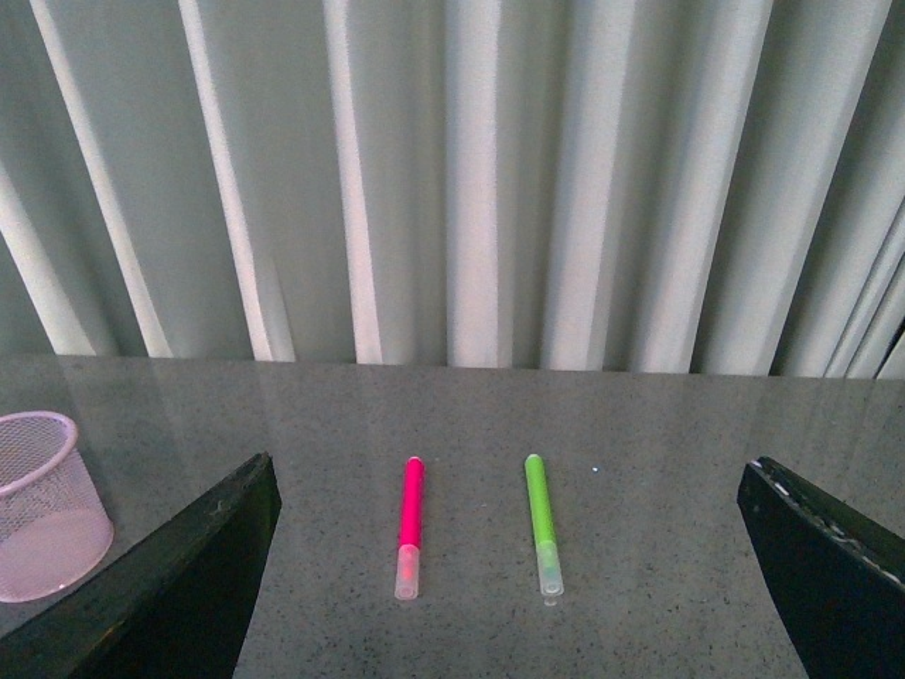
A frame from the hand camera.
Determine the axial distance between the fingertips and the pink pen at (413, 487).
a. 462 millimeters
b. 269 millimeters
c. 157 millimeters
b. 269 millimeters

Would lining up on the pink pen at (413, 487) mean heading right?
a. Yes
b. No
b. No

